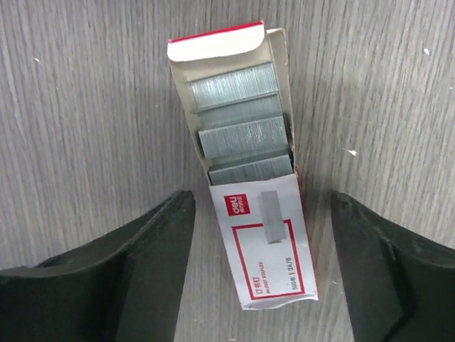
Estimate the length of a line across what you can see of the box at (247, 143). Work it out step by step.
Physical size: about 12.7 cm
Edges: (223, 29), (281, 305)
Apparent size = sqrt((281 - 223)^2 + (305 - 29)^2) = 282 px
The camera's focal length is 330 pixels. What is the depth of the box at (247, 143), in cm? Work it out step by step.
Distance from the camera = focal length * physical size / apparent size = 330 * 12.7 / 282 = 14.9 cm
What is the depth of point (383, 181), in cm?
14.8
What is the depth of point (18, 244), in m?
0.174
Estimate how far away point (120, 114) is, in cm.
14.6
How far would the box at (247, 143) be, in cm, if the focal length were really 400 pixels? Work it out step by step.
Distance from the camera = focal length * physical size / apparent size = 400 * 12.7 / 282 = 18.0 cm
